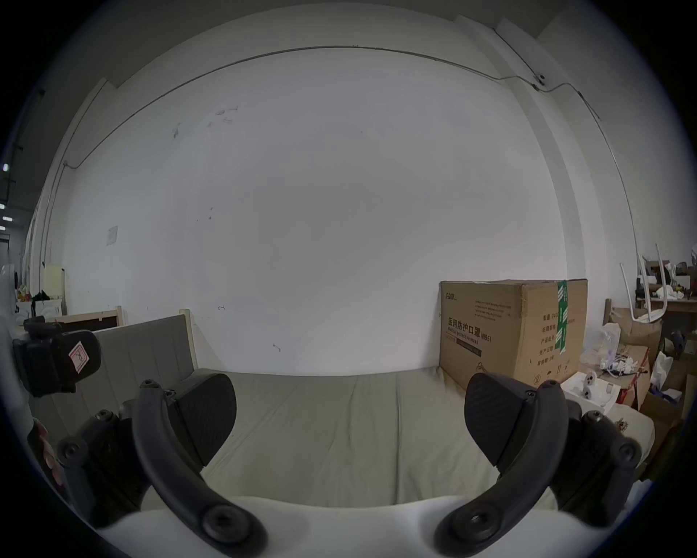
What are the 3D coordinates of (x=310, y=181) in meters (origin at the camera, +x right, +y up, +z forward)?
(-0.211, 0.553, 1.065)

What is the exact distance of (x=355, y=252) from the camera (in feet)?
3.519

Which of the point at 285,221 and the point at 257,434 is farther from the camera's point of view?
the point at 285,221

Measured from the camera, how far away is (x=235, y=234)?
104.9cm

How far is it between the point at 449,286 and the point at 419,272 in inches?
7.31

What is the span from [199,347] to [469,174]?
2.053 m

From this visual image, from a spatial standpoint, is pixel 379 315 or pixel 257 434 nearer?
pixel 257 434

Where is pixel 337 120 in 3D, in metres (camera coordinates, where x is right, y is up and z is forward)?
(-0.070, 1.020, 1.069)

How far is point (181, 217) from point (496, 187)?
2127 mm

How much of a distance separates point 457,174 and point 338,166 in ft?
2.453

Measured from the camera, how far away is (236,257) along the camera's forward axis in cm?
104.9

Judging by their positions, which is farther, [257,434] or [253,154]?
[253,154]

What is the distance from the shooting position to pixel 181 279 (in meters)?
1.025

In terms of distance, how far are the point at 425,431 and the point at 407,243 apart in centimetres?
89.1

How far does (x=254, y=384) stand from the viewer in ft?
2.954

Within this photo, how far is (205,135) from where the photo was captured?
1029 mm

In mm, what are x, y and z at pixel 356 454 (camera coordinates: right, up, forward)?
(24, -515, 465)

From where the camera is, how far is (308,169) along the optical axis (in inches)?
41.92

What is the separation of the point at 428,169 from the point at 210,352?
1.741 meters

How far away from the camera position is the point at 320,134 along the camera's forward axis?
106.7 cm

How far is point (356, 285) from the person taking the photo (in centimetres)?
107.1
